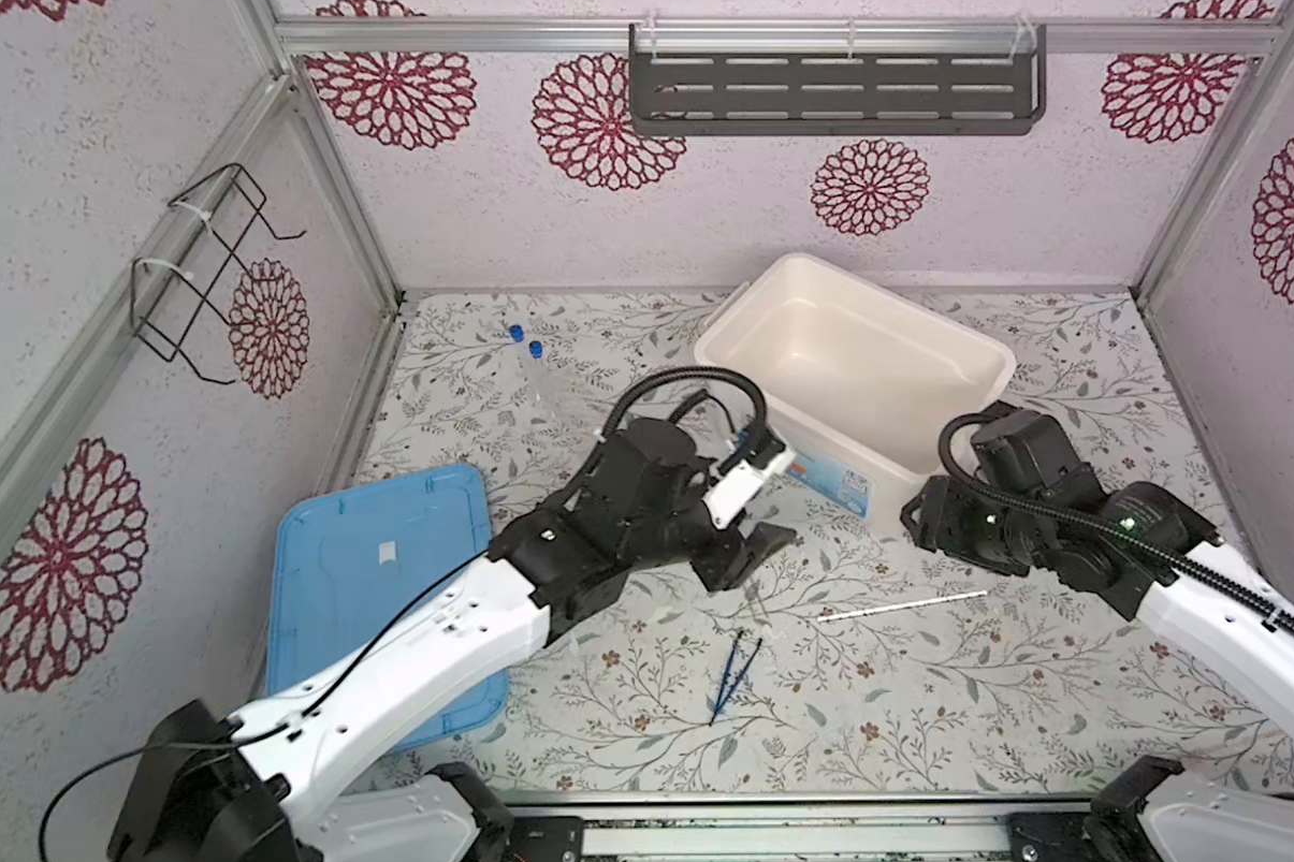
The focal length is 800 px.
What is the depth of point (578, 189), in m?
1.14
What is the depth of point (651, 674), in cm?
87.1
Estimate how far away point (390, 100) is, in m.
1.03
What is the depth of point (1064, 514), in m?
0.58
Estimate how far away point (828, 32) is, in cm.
93.5
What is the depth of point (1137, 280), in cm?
126.4
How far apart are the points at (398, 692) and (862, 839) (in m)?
0.54
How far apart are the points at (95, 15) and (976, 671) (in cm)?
106.1
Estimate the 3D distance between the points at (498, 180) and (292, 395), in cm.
39.4
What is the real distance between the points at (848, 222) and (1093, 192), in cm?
35.1
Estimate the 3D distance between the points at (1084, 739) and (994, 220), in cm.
70.8
